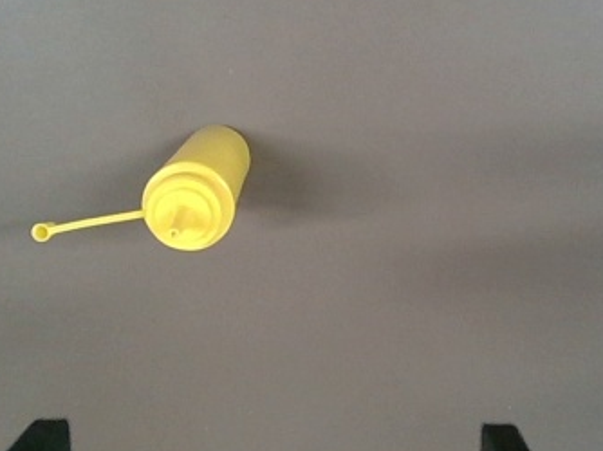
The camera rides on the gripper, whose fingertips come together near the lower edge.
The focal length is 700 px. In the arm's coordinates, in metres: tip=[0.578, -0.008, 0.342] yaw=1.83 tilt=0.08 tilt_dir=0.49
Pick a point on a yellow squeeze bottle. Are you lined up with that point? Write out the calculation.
Yellow squeeze bottle: pixel (192, 192)
Spot straight below the gripper: (299, 178)
Offset right in the picture ≈ -0.051 m
Offset up in the picture ≈ 0.021 m
Picture right, in the arm's axes = (cos(yaw), sin(yaw)) = (cos(1.83), sin(1.83)) = (-0.256, 0.967)
Picture up, in the arm's axes = (-sin(yaw), cos(yaw)) = (-0.967, -0.256)
Move = offset right · picture right + offset up · picture up = -0.051 · (-0.256, 0.967) + 0.021 · (-0.967, -0.256) = (-0.007, -0.055) m
New position = tip + move = (0.578, -0.008) + (-0.007, -0.055) = (0.571, -0.063) m
Distance to move = √((-0.007)² + (-0.055)²) = 0.055 m
Lined up (within 0.02 m)? 0.055 ≥ 0.02, so no
